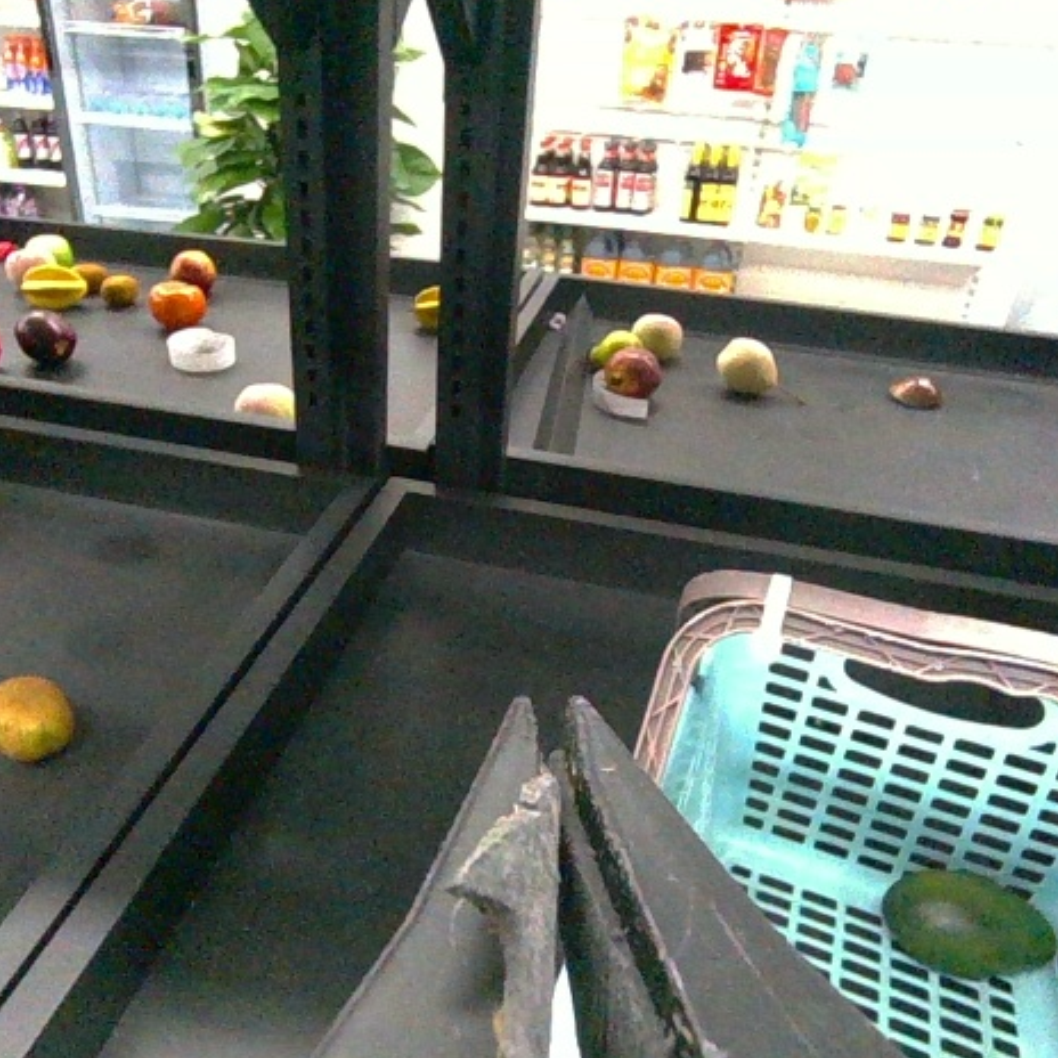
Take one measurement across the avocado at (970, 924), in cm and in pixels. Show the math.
True size ≈ 6.0 cm
Edge pixels: (946, 972), (991, 883)
Size in pixels = √((991 - 946)² + (972 - 883)²) = 100 px
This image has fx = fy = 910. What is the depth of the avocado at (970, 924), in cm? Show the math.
Distance from the camera = focal length · true size / size in pixels = 910 · 6.0 / 100 = 54.6 cm
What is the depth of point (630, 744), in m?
0.710
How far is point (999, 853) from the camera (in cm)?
55.0
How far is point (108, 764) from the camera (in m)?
0.665
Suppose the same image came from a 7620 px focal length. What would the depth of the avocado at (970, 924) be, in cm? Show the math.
Distance from the camera = focal length · true size / size in pixels = 7620 · 6.0 / 100 = 457.2 cm
